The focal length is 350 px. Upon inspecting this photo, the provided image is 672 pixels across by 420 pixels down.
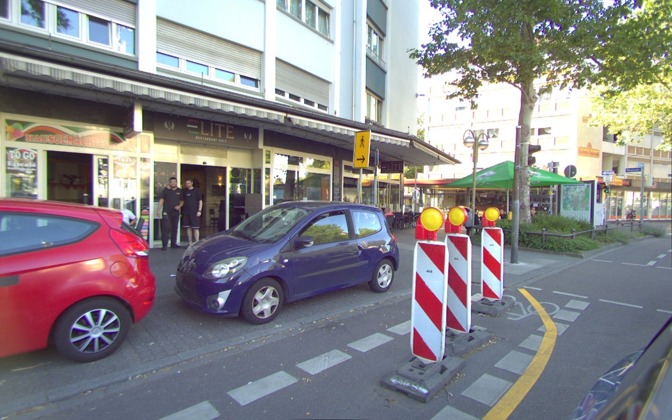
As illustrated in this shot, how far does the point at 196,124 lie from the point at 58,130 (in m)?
3.00

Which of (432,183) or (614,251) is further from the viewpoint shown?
(432,183)

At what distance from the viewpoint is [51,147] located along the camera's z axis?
747 centimetres

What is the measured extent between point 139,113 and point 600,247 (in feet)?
45.0

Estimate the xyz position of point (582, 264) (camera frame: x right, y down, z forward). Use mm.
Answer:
(6234, 1386, 8638)

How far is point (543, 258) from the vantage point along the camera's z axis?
9295 mm

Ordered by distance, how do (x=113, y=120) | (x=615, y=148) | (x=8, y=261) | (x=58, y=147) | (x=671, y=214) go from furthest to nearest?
(x=671, y=214) → (x=615, y=148) → (x=113, y=120) → (x=58, y=147) → (x=8, y=261)

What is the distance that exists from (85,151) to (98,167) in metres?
0.40

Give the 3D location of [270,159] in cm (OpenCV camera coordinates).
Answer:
(-192, -140, 1096)

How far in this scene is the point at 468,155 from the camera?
33071mm

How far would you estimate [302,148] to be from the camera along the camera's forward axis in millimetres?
12303

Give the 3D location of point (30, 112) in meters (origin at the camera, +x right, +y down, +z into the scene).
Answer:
(-6.23, -1.87, 7.19)

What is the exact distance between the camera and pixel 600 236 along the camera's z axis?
12904 millimetres

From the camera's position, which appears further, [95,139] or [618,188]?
[618,188]

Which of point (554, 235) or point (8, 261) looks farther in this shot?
point (554, 235)

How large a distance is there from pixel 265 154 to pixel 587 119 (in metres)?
30.4

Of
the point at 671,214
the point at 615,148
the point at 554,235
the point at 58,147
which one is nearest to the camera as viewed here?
the point at 58,147

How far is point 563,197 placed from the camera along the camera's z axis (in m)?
15.8

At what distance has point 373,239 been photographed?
567cm

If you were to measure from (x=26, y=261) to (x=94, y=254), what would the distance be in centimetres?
48

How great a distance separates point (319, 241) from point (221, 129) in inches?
229

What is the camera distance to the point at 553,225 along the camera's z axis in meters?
11.8

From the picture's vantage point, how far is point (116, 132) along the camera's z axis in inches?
325
